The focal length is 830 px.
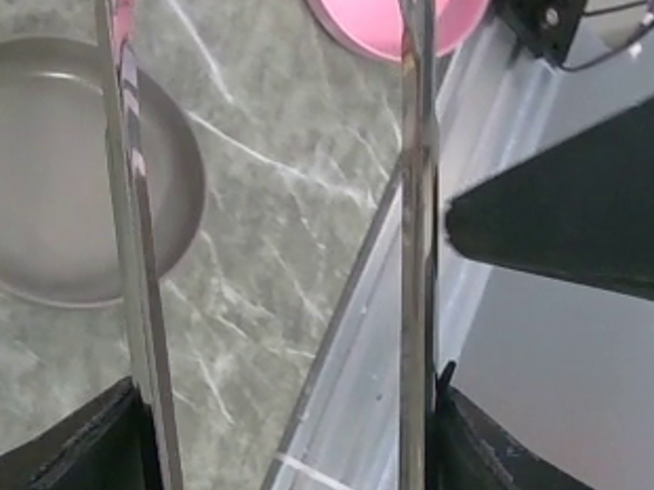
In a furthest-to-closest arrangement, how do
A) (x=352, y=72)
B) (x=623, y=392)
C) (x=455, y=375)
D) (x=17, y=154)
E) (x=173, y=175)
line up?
(x=623, y=392) → (x=455, y=375) → (x=352, y=72) → (x=173, y=175) → (x=17, y=154)

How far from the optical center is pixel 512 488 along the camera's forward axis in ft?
0.308

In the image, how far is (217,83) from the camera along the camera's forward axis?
0.398 metres

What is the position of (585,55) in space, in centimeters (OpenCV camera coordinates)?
(17.9, -13.0, 57.7)

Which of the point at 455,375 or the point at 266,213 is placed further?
the point at 455,375

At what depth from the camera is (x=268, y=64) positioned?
417 mm

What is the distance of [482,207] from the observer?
18.1cm

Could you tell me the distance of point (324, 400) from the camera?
0.430 metres

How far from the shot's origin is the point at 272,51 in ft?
1.374

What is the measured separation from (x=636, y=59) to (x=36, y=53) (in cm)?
44.4

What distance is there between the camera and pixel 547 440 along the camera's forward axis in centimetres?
54.3

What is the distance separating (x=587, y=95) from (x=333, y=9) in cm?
22.8

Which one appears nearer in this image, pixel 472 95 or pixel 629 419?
pixel 472 95

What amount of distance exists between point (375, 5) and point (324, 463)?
0.246 metres

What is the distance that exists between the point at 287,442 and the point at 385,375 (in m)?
0.073

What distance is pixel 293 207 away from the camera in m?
0.423

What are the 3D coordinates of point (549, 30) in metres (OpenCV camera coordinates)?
(0.144, -0.137, 0.540)

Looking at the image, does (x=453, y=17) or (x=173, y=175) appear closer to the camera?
(x=173, y=175)

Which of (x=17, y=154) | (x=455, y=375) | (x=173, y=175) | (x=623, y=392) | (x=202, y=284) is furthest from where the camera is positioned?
(x=623, y=392)

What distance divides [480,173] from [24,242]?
11.15 inches

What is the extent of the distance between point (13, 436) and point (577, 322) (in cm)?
38.2

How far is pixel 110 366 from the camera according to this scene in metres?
0.359

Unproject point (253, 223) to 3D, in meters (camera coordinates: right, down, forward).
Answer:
(-0.036, -0.010, 0.408)
